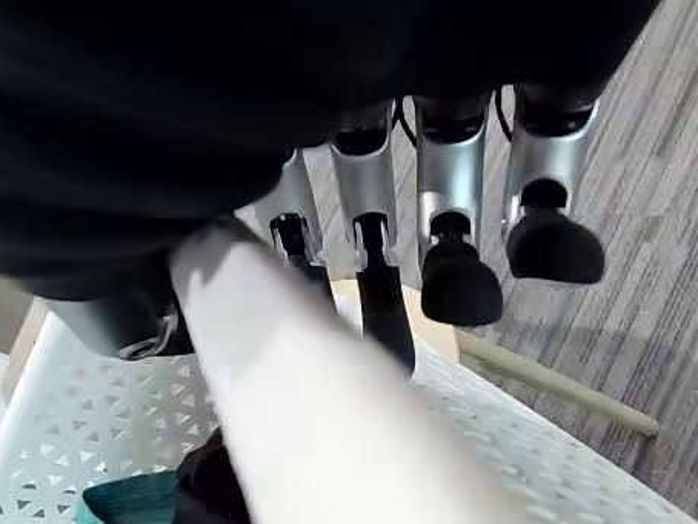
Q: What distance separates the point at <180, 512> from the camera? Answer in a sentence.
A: The range from the camera to the point at <180, 512> is 0.109 meters.
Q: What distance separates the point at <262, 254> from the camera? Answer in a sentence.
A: The range from the camera to the point at <262, 254> is 0.079 meters.
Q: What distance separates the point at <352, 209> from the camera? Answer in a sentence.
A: The range from the camera to the point at <352, 209> is 0.151 meters.
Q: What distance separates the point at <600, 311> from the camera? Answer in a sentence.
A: The range from the camera to the point at <600, 311> is 0.718 meters.
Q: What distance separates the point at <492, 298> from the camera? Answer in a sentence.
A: The range from the camera to the point at <492, 298> is 0.133 meters.
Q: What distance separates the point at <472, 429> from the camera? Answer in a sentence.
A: The range from the camera to the point at <472, 429> is 0.121 meters.
